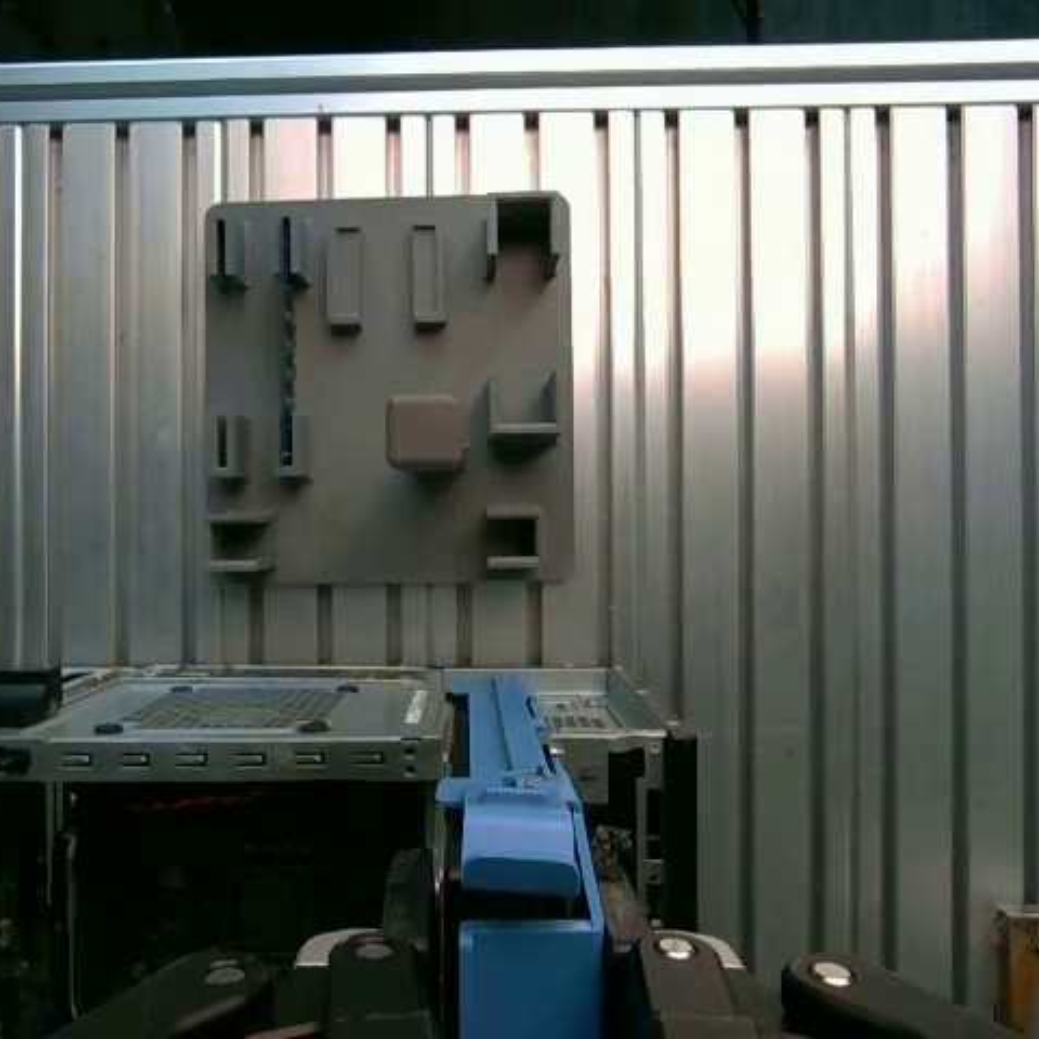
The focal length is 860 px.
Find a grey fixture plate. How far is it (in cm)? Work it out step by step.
Location: (425, 301)
Edge pixels: (387, 199), (391, 580)
Apparent size = √((391 − 387)² + (580 − 199)²) = 381 px
Physical size ≈ 21.2 cm
Depth = focal length × physical size / apparent size = 860 × 21.2 / 381 = 47.9 cm
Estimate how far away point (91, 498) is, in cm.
49.2
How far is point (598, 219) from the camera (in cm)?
48.4
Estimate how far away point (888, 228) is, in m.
0.479
